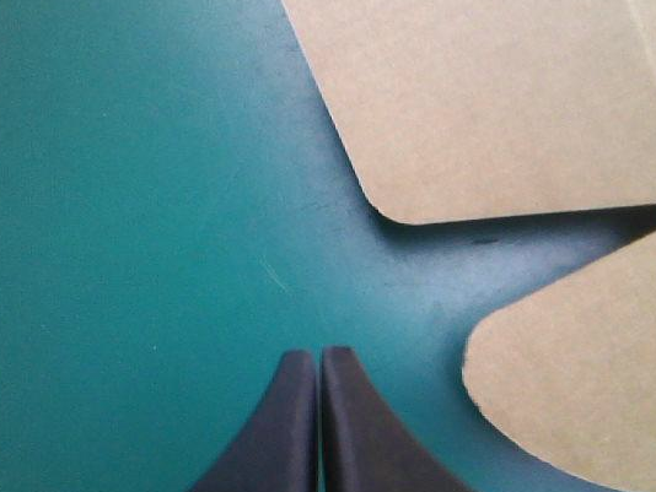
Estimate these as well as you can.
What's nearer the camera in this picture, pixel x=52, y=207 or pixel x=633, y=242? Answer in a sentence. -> Pixel x=633, y=242 is the nearer one.
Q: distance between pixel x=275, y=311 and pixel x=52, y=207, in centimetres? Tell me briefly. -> ~11 cm
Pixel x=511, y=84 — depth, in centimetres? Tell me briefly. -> Roughly 23 cm from the viewpoint.
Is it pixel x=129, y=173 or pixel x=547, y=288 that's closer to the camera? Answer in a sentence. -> Pixel x=547, y=288 is in front.
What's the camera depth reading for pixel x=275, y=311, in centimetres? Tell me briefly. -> Depth: 25 cm.
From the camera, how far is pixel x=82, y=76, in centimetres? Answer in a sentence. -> It's about 27 cm away.
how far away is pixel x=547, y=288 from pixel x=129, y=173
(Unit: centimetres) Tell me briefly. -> ~18 cm
